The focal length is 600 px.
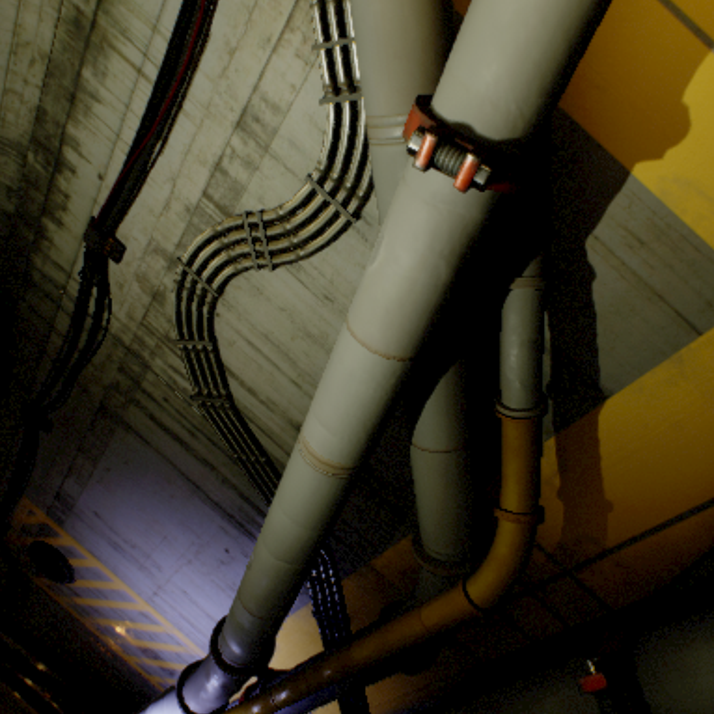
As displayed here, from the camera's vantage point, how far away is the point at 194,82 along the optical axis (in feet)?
14.1

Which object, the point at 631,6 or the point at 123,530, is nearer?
the point at 631,6

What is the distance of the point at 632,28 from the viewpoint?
124 inches

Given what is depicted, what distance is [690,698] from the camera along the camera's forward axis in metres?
3.45

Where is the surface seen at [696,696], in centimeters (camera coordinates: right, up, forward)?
(199, -199, 343)

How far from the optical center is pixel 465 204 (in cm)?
269

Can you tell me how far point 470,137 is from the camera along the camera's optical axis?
253 centimetres

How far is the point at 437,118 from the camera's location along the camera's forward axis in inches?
102

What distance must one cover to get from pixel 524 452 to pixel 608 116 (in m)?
1.98

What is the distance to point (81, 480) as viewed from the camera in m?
7.47

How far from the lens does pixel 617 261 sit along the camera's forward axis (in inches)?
145

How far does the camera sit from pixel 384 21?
2.91 m

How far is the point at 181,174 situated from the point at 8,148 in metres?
1.81

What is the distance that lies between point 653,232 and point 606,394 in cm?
114

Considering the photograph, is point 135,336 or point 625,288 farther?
point 135,336

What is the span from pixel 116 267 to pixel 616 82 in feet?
14.0

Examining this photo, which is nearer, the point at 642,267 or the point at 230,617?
the point at 642,267

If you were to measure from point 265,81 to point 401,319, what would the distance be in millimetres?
2116

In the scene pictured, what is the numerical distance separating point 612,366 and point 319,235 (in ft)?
7.33

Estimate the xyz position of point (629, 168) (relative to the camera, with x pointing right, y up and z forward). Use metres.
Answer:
(1.54, 1.06, 3.44)

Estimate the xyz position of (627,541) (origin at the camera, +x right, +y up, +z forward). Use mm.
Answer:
(2093, -1439, 4581)

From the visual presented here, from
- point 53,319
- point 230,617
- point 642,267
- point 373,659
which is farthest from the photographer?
point 53,319

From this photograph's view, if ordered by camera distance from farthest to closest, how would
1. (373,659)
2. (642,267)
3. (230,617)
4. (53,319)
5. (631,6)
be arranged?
(53,319) > (230,617) > (373,659) > (642,267) > (631,6)
